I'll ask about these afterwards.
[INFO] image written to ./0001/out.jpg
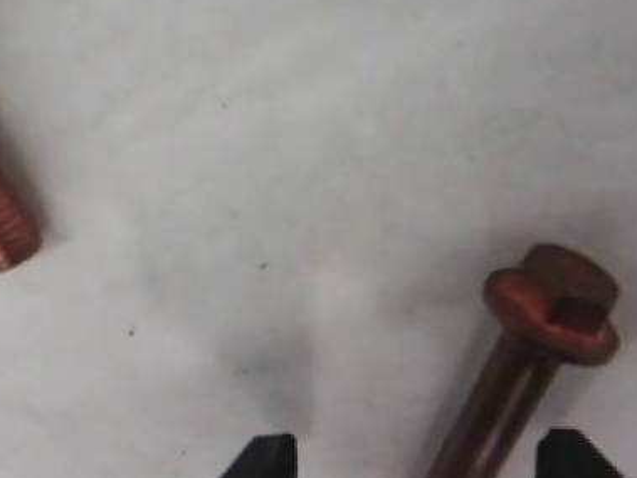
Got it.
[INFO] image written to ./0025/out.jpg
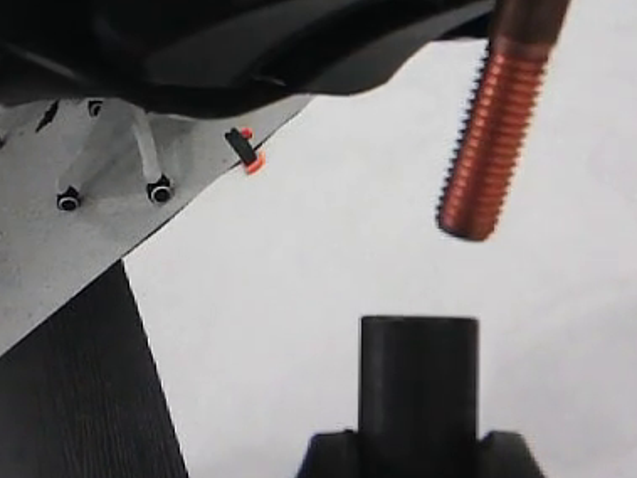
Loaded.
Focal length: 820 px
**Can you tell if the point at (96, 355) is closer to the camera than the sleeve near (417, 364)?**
No.

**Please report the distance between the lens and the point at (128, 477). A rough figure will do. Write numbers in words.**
Fifty-six centimetres.

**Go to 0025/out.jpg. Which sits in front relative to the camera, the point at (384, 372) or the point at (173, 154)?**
The point at (384, 372).

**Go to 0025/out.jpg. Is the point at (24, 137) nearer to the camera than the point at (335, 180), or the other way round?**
The point at (335, 180).

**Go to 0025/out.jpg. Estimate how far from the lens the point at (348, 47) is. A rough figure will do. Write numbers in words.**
Fourteen centimetres.

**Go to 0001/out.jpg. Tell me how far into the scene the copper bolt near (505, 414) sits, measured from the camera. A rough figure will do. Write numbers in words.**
Twelve centimetres.

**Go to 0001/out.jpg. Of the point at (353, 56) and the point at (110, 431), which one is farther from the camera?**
The point at (110, 431).

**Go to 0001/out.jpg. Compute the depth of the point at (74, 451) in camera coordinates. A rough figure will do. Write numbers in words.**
Fourteen centimetres.

